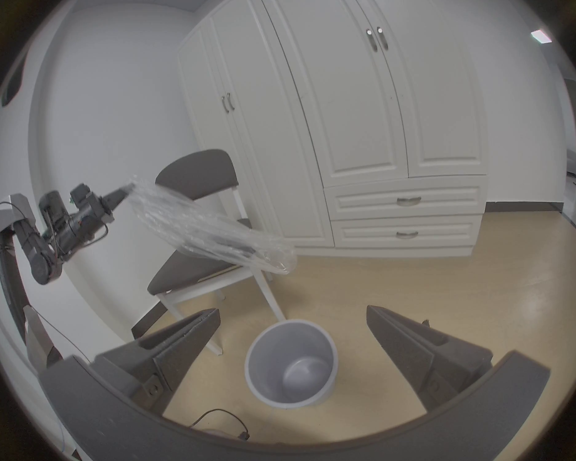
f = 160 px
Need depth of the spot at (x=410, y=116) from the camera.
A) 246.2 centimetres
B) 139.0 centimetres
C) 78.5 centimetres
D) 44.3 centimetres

D) 44.3 centimetres

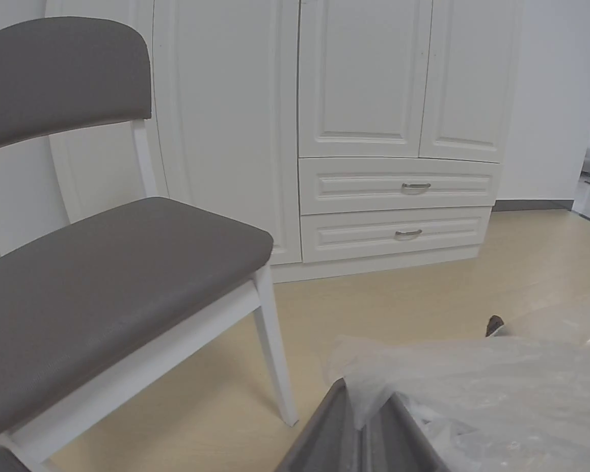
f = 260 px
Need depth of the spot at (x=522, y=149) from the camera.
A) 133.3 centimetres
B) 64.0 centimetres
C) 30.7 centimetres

A) 133.3 centimetres

